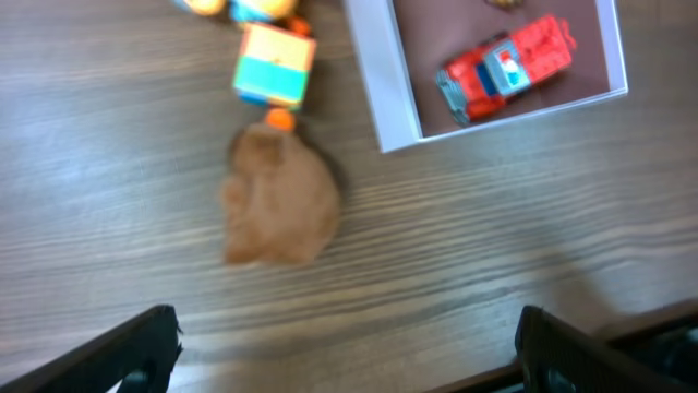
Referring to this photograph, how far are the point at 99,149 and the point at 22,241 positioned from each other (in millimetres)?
96

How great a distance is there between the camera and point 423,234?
0.351m

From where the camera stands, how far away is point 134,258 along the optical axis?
0.988ft

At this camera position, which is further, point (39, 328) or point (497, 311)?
point (497, 311)

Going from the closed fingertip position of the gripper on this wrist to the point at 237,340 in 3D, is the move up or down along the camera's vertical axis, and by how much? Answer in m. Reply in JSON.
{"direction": "down", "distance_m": 0.096}

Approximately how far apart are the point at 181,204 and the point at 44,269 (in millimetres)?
119

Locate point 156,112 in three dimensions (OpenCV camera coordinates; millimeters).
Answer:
(-165, -72, 300)

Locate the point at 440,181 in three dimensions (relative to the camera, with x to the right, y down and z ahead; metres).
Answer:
(0.090, -0.016, 0.353)

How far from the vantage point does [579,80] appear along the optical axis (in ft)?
1.037

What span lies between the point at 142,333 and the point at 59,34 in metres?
0.324

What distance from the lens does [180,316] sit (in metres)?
0.310

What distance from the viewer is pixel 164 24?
0.982 feet

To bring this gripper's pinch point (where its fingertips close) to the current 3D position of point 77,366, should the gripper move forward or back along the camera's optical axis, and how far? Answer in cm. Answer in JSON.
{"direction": "back", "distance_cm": 3.3}

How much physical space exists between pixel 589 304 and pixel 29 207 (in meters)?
0.551

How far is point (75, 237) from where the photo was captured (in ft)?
0.958

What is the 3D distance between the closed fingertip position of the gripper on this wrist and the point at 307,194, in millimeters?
176

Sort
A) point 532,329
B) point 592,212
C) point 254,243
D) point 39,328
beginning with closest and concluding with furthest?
point 532,329 < point 254,243 < point 39,328 < point 592,212

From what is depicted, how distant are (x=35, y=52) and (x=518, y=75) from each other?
39.0 centimetres

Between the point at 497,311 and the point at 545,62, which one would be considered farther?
the point at 497,311

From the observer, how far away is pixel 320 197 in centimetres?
27.2

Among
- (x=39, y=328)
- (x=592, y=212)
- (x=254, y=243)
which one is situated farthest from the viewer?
(x=592, y=212)

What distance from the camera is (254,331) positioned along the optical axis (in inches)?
12.71

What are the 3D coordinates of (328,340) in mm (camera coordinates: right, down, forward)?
(-20, 135, 336)

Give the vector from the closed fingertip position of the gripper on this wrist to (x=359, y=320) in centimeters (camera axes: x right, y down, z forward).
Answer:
(1.0, 8.5, 24.6)

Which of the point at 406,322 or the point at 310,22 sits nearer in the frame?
the point at 310,22

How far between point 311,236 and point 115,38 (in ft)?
0.766

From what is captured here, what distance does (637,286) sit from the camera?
0.405 meters
